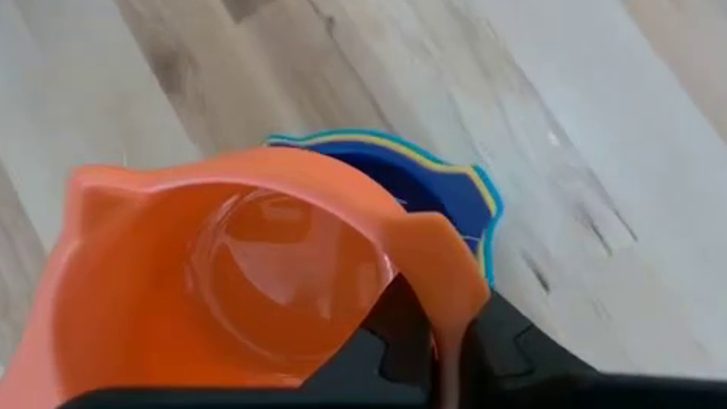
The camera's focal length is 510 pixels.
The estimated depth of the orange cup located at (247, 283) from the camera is 136mm.
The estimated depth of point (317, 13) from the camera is 212mm.
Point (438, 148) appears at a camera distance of 197mm.
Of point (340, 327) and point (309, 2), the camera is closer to point (340, 327).
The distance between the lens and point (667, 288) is 177mm.
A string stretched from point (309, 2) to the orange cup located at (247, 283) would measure 132mm.
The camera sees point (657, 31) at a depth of 183mm.
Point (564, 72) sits 189mm from the camera.
